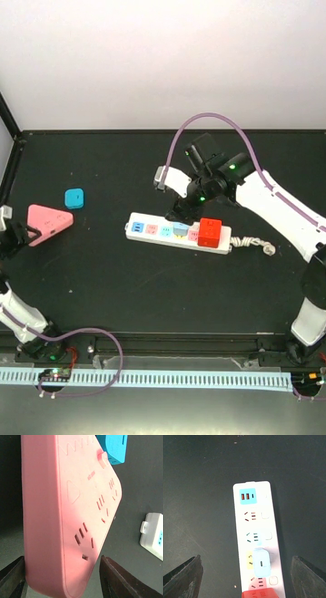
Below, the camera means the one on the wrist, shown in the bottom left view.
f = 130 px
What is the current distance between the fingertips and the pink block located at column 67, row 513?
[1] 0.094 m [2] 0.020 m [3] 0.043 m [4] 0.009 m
[3] 0.043 m

